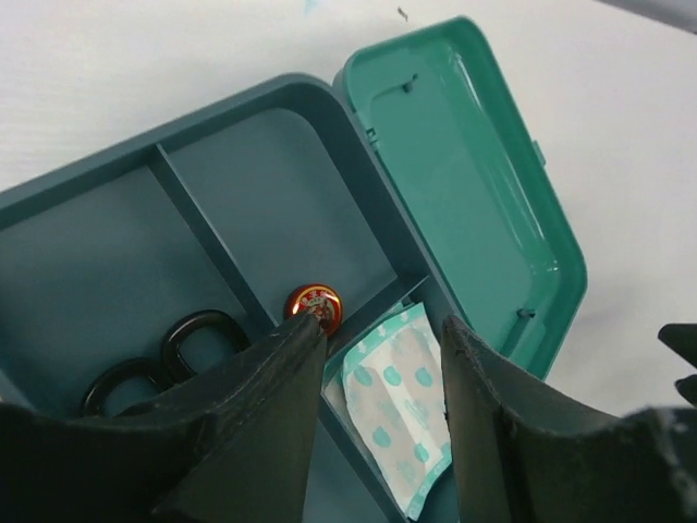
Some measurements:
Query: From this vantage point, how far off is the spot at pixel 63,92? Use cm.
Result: Close to 27.0 cm.
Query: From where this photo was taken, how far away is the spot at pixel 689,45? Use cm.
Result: Approximately 64.5 cm.
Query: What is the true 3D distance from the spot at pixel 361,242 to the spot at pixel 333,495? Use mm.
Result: I get 119 mm.
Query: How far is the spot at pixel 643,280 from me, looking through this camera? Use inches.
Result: I'd say 21.1 in.
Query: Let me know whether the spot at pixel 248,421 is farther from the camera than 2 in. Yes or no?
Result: yes
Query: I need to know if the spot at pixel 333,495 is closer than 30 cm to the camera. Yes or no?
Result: yes
